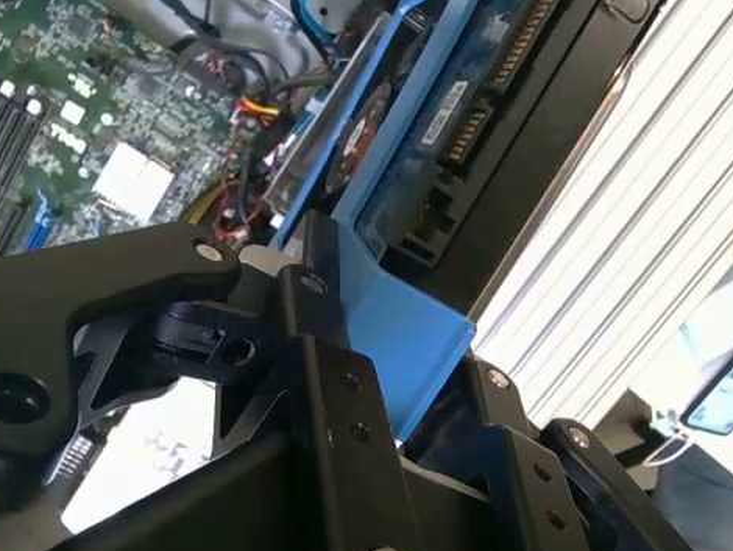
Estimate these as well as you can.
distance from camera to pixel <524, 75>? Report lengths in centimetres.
12.6 cm
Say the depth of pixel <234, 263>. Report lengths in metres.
0.108 m
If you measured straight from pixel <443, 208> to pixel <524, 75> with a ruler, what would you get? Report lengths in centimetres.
3.1 cm
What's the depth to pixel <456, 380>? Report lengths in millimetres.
129 mm
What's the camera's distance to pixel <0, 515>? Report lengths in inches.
2.5 in
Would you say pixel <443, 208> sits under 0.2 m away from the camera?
yes
